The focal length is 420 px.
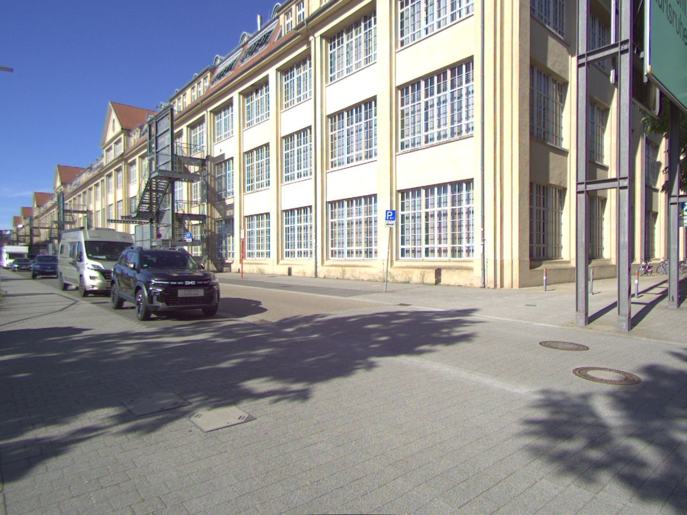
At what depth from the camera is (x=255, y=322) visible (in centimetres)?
954

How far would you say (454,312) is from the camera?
1085 centimetres

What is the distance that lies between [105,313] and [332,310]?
5616 millimetres

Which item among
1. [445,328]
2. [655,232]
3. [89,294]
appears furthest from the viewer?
[655,232]

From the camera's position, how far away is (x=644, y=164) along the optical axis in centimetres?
3326

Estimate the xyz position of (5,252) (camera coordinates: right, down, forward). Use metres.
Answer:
(-43.51, -0.53, 55.50)

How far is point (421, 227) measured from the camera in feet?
69.8

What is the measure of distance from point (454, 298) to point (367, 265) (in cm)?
984

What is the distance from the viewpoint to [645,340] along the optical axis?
7.54 meters

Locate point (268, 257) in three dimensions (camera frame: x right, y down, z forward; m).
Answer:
(-5.70, 0.02, 32.37)

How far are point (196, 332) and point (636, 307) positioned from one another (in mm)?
11241

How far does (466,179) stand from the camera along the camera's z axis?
19706 mm

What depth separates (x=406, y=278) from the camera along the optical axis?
21251 mm

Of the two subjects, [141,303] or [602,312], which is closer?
[141,303]

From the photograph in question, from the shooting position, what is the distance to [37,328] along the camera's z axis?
8.54 meters

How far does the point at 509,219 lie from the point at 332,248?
12289 millimetres

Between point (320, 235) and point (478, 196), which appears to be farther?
point (320, 235)

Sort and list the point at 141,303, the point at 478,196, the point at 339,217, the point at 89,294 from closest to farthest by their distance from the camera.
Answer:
1. the point at 141,303
2. the point at 89,294
3. the point at 478,196
4. the point at 339,217

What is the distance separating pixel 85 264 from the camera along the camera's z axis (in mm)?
15361

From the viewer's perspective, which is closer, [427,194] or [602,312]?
[602,312]

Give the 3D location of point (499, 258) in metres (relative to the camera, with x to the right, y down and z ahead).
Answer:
(6.64, 0.05, 17.88)

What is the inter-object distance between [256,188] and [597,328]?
29.2 m

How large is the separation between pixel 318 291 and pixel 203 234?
29620 millimetres
